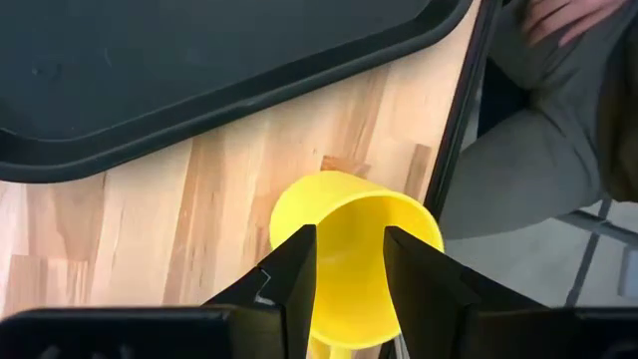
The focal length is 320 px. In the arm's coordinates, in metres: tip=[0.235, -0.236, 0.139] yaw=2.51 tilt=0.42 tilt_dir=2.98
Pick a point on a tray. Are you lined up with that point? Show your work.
Tray: at (130, 74)
Going straight down, the gripper lands at: (266, 180)
Offset right in the picture ≈ -0.083 m
Offset up in the picture ≈ 0.072 m
Picture right, in the arm's axes = (cos(yaw), sin(yaw)) = (cos(2.51), sin(2.51)) = (-0.807, 0.590)
Picture up, in the arm's axes = (-sin(yaw), cos(yaw)) = (-0.590, -0.807)
Move = offset right × picture right + offset up × picture up = -0.083 × (-0.807, 0.590) + 0.072 × (-0.590, -0.807) = (0.025, -0.107) m
New position = tip + move = (0.235, -0.236) + (0.025, -0.107) = (0.260, -0.343) m
Length of the move = √(0.025² + (-0.107)²) = 0.110 m
Lined up (within 0.02 m)? 0.110 ≥ 0.02, so no
